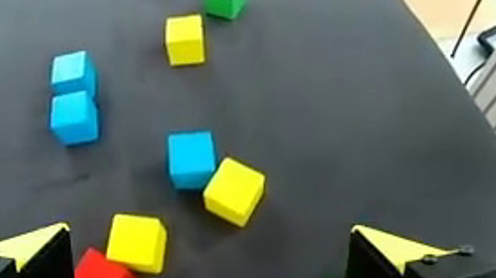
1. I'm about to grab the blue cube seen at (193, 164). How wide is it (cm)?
Just about 3.2cm.
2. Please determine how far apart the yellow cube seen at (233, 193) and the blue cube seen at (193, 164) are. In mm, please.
Best guess: 34mm.
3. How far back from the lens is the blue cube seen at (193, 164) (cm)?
Roughly 25.3cm.
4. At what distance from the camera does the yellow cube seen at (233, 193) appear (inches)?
That's 9.4in.
